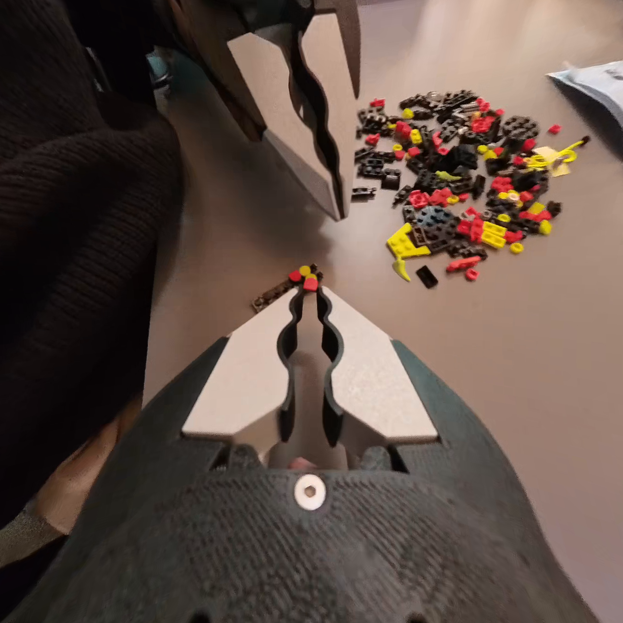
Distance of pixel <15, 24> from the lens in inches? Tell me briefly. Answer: 5.3 inches.
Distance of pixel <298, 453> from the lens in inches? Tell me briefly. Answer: 6.1 inches.
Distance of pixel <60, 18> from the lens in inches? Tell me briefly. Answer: 6.0 inches.
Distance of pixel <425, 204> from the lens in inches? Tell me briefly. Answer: 8.4 inches.
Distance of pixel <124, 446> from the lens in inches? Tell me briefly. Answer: 2.4 inches.
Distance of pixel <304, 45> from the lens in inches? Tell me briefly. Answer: 5.4 inches.
